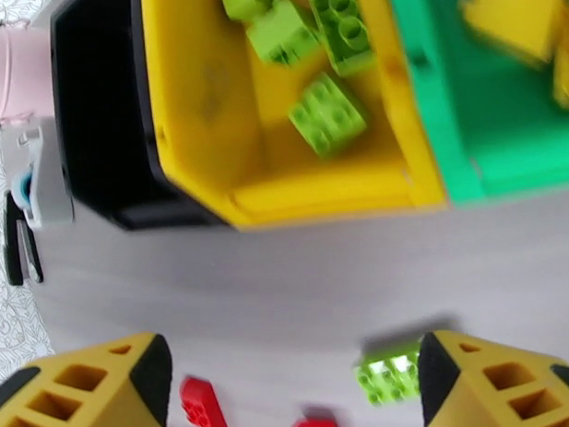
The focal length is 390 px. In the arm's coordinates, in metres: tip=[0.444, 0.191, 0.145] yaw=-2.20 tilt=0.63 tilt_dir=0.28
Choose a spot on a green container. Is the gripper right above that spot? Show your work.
Green container: at (414, 35)
Where the gripper would land: (426, 230)
Offset right in the picture: about 0.011 m (measured parallel to the ground, though from here the point appears left of the landing spot)
Offset up in the picture: about 0.086 m
Picture right, in the arm's axes = (cos(yaw), sin(yaw)) = (cos(-2.20), sin(-2.20)) = (-0.589, -0.808)
Picture up, in the arm's axes = (-sin(yaw), cos(yaw)) = (0.808, -0.589)
Move = offset right * picture right + offset up * picture up = 0.011 * (-0.589, -0.808) + 0.086 * (0.808, -0.589) = (0.063, -0.060) m
Goal = tip + move = (0.444, 0.191) + (0.063, -0.060) = (0.507, 0.131) m
Distance to move = sqrt(0.063^2 + (-0.060)^2) = 0.087 m
Lined up (within 0.02 m)? 0.087 >= 0.02, so no
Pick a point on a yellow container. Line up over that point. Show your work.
Yellow container: at (210, 128)
Where the gripper would land: (426, 230)
Offset right in the picture: about -0.102 m
Offset up in the picture: about 0.055 m
Picture right, in the arm's axes = (cos(yaw), sin(yaw)) = (cos(-2.20), sin(-2.20)) = (-0.589, -0.808)
Picture up, in the arm's axes = (-sin(yaw), cos(yaw)) = (0.808, -0.589)
Move = offset right * picture right + offset up * picture up = -0.102 * (-0.589, -0.808) + 0.055 * (0.808, -0.589) = (0.105, 0.050) m
Goal = tip + move = (0.444, 0.191) + (0.105, 0.050) = (0.549, 0.241) m
Distance to move = sqrt(0.105^2 + 0.050^2) = 0.116 m
Lined up before moving (within 0.02 m)? 0.116 >= 0.02, so no
